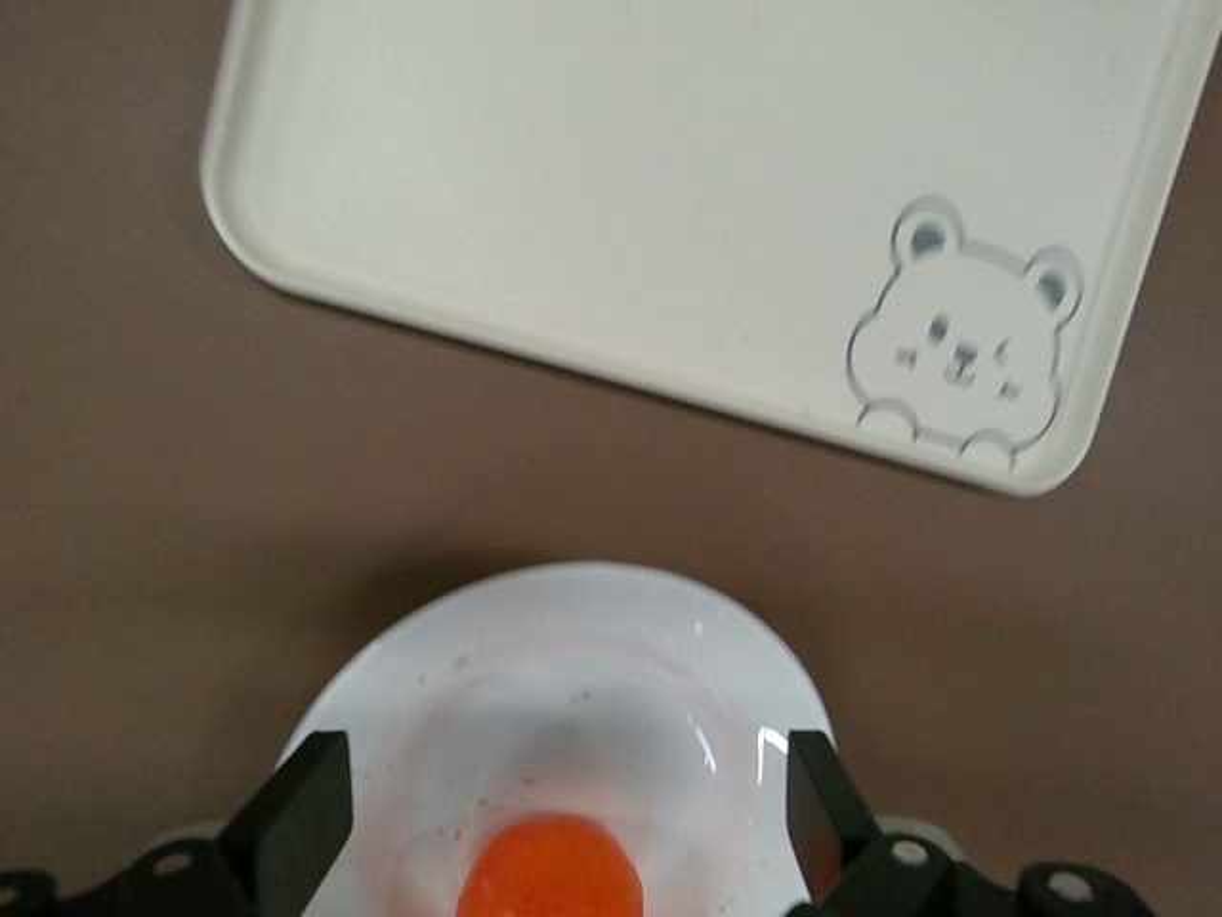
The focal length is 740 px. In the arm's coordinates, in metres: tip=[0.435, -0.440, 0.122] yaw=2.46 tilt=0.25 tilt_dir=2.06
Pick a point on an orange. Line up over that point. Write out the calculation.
Orange: pixel (554, 872)
Going straight down, the gripper lands at: (518, 584)
Offset right in the picture: about 0.007 m
Offset up in the picture: about -0.112 m
Picture right, in the arm's axes = (cos(yaw), sin(yaw)) = (cos(2.46), sin(2.46)) = (-0.777, 0.630)
Picture up, in the arm's axes = (-sin(yaw), cos(yaw)) = (-0.630, -0.777)
Move = offset right * picture right + offset up * picture up = 0.007 * (-0.777, 0.630) + (-0.112) * (-0.630, -0.777) = (0.065, 0.091) m
Goal = tip + move = (0.435, -0.440) + (0.065, 0.091) = (0.500, -0.349) m
Length of the move = sqrt(0.065^2 + 0.091^2) = 0.112 m
Lined up before the move (within 0.02 m)? 0.112 >= 0.02, so no
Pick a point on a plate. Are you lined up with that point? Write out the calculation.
Plate: pixel (573, 640)
Going straight down, the gripper lands at: (518, 584)
Offset right in the picture: about 0.022 m
Offset up in the picture: about -0.031 m
Picture right, in the arm's axes = (cos(yaw), sin(yaw)) = (cos(2.46), sin(2.46)) = (-0.777, 0.630)
Picture up, in the arm's axes = (-sin(yaw), cos(yaw)) = (-0.630, -0.777)
Move = offset right * picture right + offset up * picture up = 0.022 * (-0.777, 0.630) + (-0.031) * (-0.630, -0.777) = (0.002, 0.038) m
Goal = tip + move = (0.435, -0.440) + (0.002, 0.038) = (0.437, -0.402) m
Length of the move = sqrt(0.002^2 + 0.038^2) = 0.038 m
Lined up (within 0.02 m)? 0.038 >= 0.02, so no
